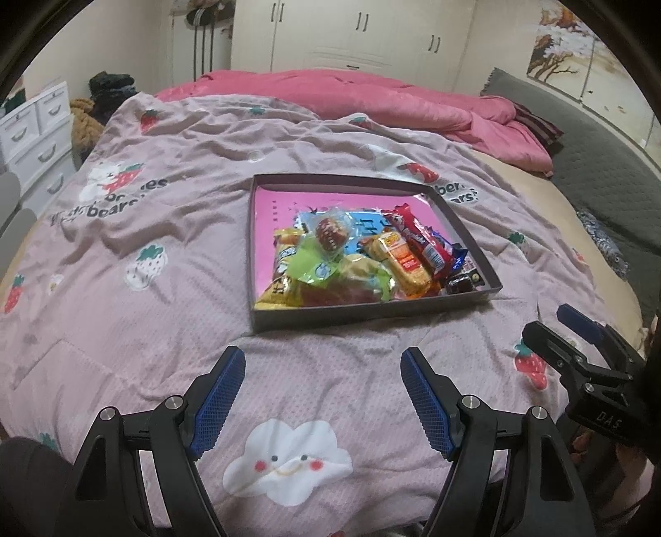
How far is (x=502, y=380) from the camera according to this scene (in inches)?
8.59

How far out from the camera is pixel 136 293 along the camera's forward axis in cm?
21.5

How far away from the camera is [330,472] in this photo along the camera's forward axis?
0.156m

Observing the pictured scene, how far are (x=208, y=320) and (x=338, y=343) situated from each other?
12.0 cm

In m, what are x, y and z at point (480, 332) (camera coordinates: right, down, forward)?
(0.183, 0.059, 0.259)

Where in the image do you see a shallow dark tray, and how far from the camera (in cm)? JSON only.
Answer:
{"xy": [364, 316], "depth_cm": 23.8}

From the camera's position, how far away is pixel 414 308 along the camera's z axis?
0.247 m

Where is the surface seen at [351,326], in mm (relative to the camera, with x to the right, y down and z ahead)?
(25, 42, 240)

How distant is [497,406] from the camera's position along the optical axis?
197mm

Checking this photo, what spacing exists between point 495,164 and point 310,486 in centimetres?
108.5

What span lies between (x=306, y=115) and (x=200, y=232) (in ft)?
1.511

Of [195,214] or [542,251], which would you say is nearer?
[195,214]

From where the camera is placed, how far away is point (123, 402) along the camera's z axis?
0.496 feet

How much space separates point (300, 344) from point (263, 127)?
0.457 meters

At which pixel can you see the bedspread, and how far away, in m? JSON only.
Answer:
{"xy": [123, 330], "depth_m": 0.188}

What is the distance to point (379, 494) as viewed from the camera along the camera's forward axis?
147mm

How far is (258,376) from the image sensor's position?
0.195 meters

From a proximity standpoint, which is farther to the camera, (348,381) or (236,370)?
(348,381)

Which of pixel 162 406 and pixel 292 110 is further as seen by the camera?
pixel 292 110
